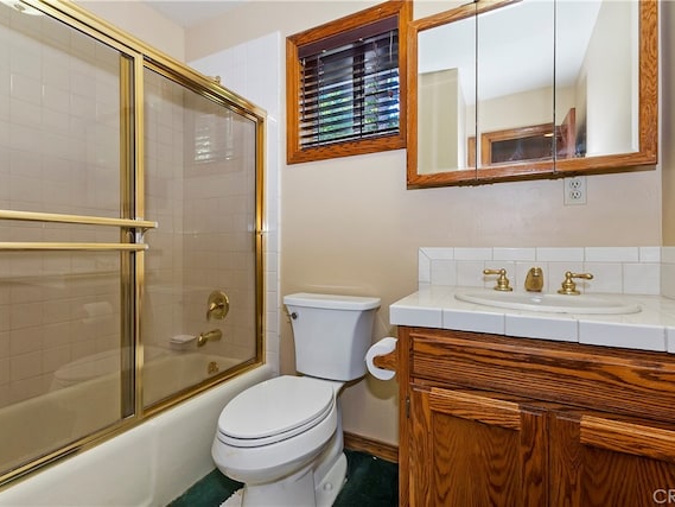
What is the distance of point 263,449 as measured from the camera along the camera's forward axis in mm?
1009

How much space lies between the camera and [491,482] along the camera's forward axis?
845mm

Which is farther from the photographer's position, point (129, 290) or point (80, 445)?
point (129, 290)

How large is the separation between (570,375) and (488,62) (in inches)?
45.9

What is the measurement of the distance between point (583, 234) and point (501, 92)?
61cm

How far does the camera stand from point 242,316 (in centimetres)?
185

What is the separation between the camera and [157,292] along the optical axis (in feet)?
5.23

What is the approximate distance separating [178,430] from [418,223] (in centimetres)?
127

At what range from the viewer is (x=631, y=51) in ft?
3.66

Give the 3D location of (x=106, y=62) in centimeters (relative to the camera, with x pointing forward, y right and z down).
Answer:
(137, -92, -76)

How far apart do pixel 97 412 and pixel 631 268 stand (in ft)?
6.34

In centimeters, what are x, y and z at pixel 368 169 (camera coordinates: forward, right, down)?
(159, 15, -39)

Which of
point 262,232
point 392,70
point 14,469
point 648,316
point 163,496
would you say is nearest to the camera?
point 648,316

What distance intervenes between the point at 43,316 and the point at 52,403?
1.13ft

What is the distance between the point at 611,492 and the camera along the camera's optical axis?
74 centimetres

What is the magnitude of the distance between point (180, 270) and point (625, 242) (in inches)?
74.1

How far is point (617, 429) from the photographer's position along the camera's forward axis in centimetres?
73

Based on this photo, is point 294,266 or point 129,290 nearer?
point 129,290

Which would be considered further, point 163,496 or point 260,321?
point 260,321

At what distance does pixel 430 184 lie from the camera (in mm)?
1419

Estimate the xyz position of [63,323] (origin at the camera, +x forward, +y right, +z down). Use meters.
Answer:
(1.41, -1.12, 0.29)

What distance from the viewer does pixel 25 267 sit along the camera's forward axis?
1.30 metres

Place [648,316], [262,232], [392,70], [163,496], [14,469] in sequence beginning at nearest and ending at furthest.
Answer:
[648,316], [14,469], [163,496], [392,70], [262,232]
